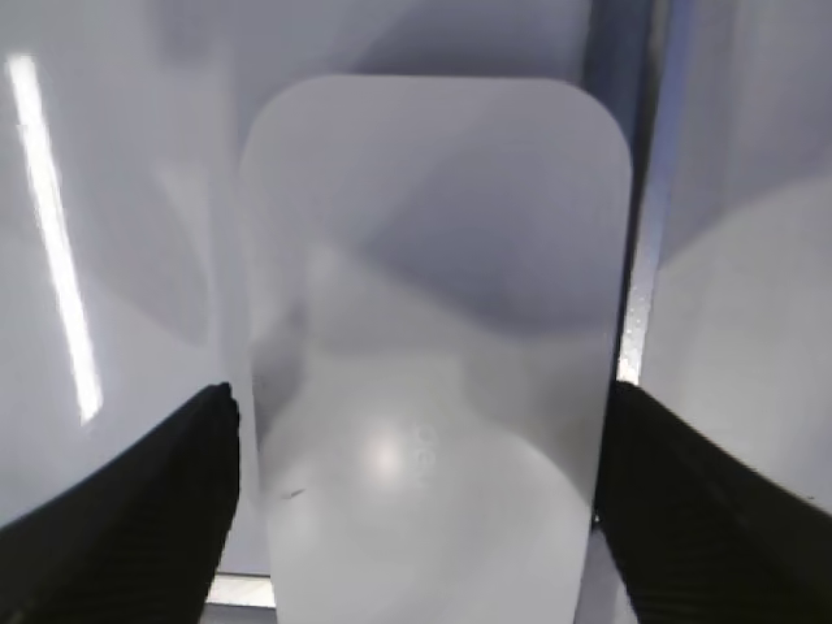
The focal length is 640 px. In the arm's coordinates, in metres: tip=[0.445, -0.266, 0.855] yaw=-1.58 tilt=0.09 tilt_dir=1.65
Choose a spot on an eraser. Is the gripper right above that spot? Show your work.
Eraser: pixel (429, 299)
Going straight down, the gripper lands at: (412, 422)
Error right in the image: about 0.003 m
Error up in the image: about 0.028 m
Image right, in the arm's axes = (cos(yaw), sin(yaw)) = (cos(-1.58), sin(-1.58)) = (-0.009, -1.000)
Image up, in the arm's axes = (-sin(yaw), cos(yaw)) = (1.000, -0.009)
Move = error right * image right + error up * image up = 0.003 * (-0.009, -1.000) + 0.028 * (1.000, -0.009) = (0.028, -0.003) m
Goal = tip + move = (0.445, -0.266) + (0.028, -0.003) = (0.473, -0.269) m
Length of the move = sqrt(0.028^2 + (-0.003)^2) = 0.028 m
Lined up (within 0.02 m)? 0.028 >= 0.02, so no
